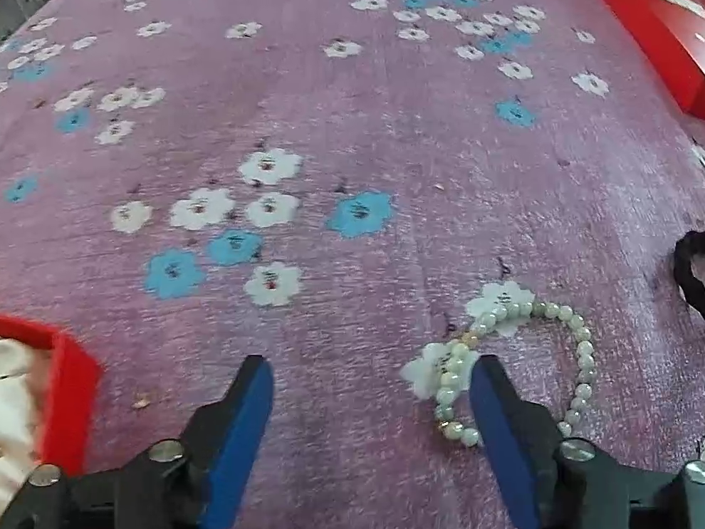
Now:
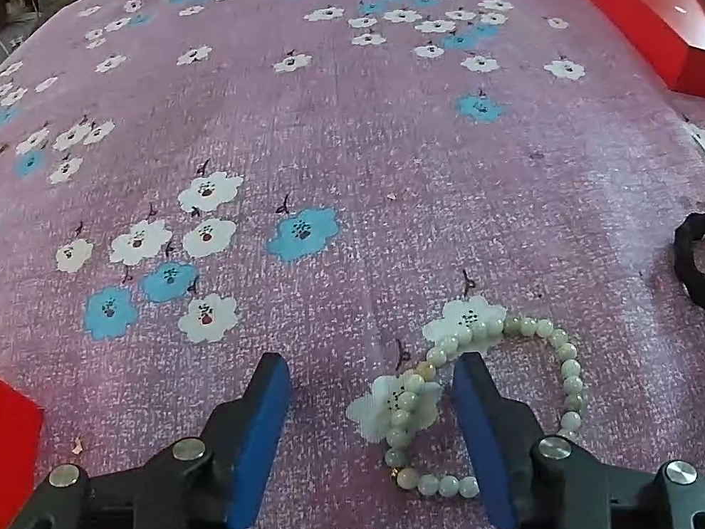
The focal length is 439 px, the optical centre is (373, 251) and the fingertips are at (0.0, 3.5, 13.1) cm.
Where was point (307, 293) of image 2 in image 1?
[367, 268]
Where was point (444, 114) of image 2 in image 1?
[484, 116]
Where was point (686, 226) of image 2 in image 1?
[686, 239]
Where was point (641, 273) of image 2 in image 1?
[646, 275]
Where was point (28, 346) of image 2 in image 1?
[83, 302]
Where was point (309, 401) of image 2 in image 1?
[368, 362]
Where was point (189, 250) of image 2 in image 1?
[253, 219]
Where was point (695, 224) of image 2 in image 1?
[693, 239]
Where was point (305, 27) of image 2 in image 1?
[352, 14]
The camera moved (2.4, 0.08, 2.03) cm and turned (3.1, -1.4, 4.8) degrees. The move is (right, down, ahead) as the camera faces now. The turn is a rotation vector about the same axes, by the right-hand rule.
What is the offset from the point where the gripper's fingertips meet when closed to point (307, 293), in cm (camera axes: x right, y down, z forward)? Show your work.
In image 1: (367, 268)
Lens distortion: small
With the camera's turn undone = (367, 268) rotated by (-3.1, 1.4, -4.8) degrees = (380, 292)
Shift in x = 380 - 307 = 73 px
Pixels from centre = 380 - 373 = 7 px
Depth = (focal length * move right - pixels from centre * move ahead) / shift = (439 * 2.4 - 7 * 2.03) / 73 = (1053.6 - 14.21) / 73 = 1039.39 / 73 = 14.2 cm
Right of the camera = (x - centre x) * depth / focal length = (307 - 373) * 14.2 / 439 = -2.1 cm
Down from the camera = (y - centre y) * depth / focal length = (293 - 251) * 14.2 / 439 = 1.4 cm
Offset = (right, down, depth) - fingertips = (-2.1, 1.4, 14.2) - (0.0, 3.5, 13.1) = (-2.1, -2.1, 1.1) cm
Between the fingers? no
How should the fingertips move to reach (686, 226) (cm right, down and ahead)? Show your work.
In image 1: (686, 239)
Lens distortion: too large to triangulate
Estimated depth: about 14.6 cm
Right of the camera: about 12.9 cm
Down from the camera: about -1.0 cm
Offset = (right, down, depth) - fingertips = (12.9, -1.0, 14.6) - (0.0, 3.5, 13.1) = (12.9, -4.5, 1.5) cm
Between the fingers? no
